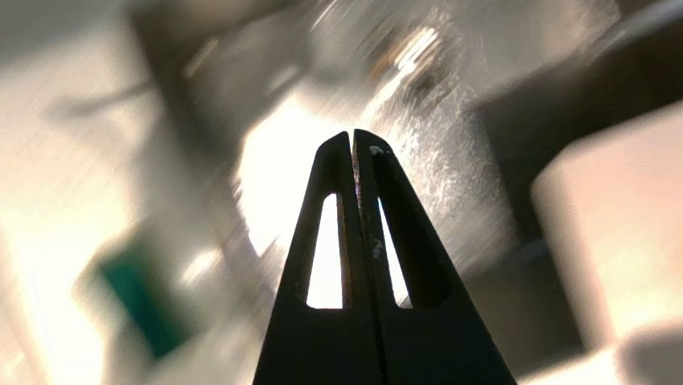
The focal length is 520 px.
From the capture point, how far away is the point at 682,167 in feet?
1.503

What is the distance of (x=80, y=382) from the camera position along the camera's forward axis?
41.6cm

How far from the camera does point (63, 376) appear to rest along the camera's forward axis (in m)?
0.416

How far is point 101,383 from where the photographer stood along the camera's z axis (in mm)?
416

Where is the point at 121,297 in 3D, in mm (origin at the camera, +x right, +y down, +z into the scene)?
(-178, 85, 420)

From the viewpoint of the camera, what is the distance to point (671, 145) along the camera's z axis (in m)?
0.455

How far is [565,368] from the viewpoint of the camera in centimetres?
46.1

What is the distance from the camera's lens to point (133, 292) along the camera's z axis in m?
0.422

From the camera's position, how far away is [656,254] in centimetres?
46.6

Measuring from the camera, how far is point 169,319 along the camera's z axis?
427 millimetres
